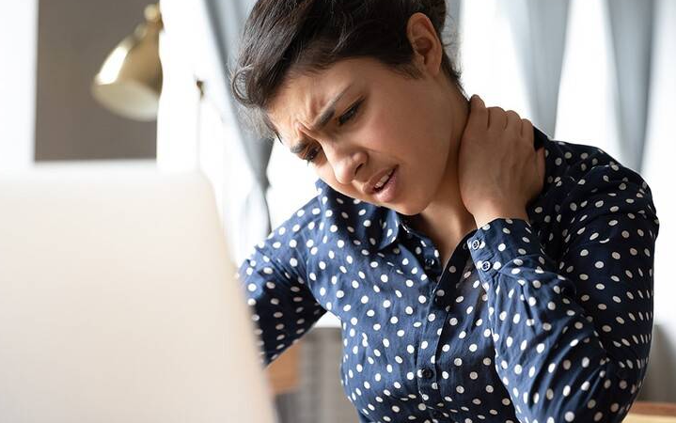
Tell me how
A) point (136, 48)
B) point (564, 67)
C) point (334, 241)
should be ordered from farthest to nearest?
point (564, 67), point (136, 48), point (334, 241)

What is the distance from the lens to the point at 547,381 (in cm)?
108

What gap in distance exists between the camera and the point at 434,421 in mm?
1333

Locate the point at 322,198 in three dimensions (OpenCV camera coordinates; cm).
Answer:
(-2, -2, 152)

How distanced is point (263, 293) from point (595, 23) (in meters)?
4.25

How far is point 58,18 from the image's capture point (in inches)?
104

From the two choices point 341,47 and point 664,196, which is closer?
point 341,47

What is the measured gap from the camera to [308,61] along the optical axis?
1249 millimetres

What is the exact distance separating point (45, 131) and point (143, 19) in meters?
0.44

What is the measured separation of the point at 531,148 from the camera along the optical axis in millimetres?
1385

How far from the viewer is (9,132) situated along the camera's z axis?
2.64 m

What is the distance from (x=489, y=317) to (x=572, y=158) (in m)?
0.31

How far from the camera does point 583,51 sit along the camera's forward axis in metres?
5.34

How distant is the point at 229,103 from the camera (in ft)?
9.66

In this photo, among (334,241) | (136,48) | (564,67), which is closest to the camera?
(334,241)

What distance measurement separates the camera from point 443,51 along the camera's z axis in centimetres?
144

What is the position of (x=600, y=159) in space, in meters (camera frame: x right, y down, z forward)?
(0.37, -0.07, 1.39)

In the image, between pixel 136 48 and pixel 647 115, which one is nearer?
pixel 136 48

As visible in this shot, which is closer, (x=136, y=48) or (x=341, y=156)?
(x=341, y=156)

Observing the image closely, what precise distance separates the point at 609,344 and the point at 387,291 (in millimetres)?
355

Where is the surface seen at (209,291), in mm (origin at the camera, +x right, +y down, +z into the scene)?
(-58, 36, 454)

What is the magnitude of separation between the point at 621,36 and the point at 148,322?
5035mm

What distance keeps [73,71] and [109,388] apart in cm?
233
